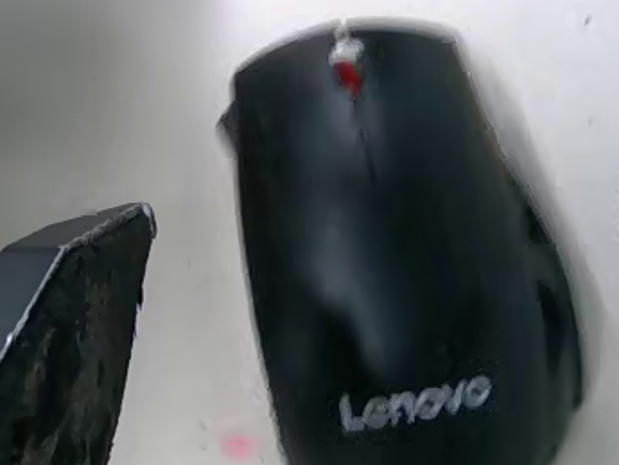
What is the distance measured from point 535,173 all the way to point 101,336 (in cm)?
14.5

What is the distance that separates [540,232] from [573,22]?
3.66 inches

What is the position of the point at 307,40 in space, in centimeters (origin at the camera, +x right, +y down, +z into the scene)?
(0.0, -4.8, 17.2)

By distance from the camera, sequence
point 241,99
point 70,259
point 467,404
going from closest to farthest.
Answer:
1. point 70,259
2. point 467,404
3. point 241,99

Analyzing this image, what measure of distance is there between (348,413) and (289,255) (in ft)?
0.115

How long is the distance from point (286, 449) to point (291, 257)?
0.123 feet

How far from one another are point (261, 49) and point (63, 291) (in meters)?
0.157

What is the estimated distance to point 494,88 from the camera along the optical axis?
8.17 inches

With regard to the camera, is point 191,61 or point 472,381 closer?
point 472,381

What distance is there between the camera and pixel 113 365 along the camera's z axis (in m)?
0.086

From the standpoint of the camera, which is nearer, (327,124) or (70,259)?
(70,259)

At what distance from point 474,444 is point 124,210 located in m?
0.076

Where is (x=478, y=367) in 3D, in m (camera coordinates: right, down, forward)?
(0.031, 0.025, 0.131)

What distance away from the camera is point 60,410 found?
70mm

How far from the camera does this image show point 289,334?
140mm

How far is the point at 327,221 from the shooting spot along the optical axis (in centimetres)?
14.7

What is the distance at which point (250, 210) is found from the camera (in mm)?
164

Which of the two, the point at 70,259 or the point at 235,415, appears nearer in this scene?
the point at 70,259

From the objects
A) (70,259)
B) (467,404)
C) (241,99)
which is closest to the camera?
(70,259)

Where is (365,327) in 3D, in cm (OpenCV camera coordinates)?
(1.0, 1.7, 13.2)

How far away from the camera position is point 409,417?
0.127 m

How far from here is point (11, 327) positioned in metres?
0.064

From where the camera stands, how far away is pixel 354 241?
0.464 feet
